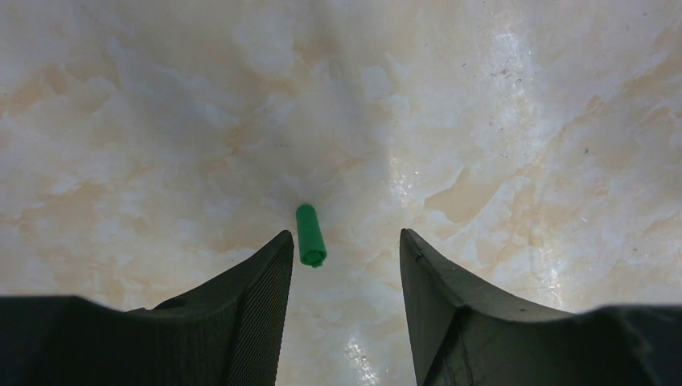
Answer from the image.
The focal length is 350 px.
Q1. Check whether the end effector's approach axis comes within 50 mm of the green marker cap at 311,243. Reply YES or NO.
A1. YES

